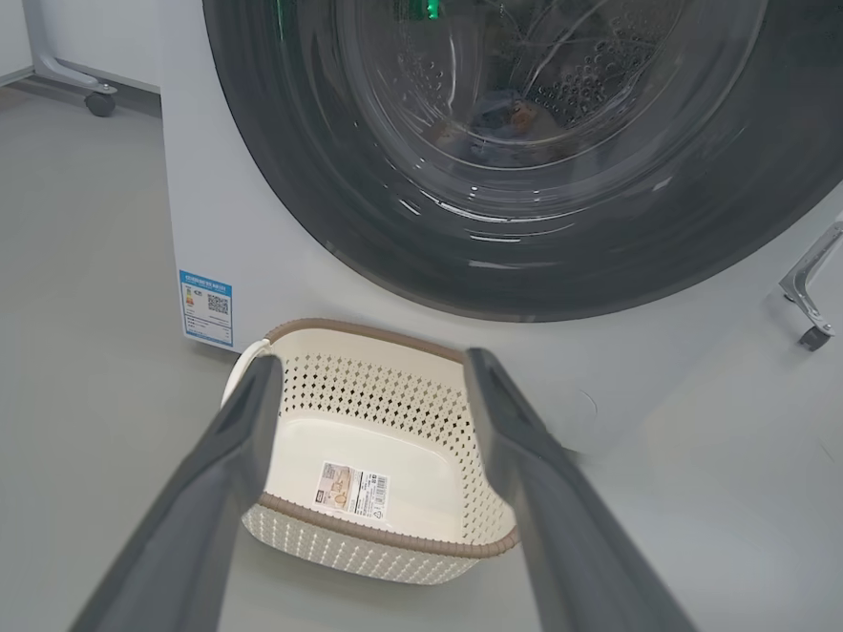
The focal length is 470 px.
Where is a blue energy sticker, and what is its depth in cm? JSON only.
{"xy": [203, 294], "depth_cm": 51.3}
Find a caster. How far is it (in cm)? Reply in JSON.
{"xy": [97, 100], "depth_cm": 90.4}
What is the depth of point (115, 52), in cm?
88.9
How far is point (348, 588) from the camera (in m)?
0.478
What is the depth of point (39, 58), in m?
0.904
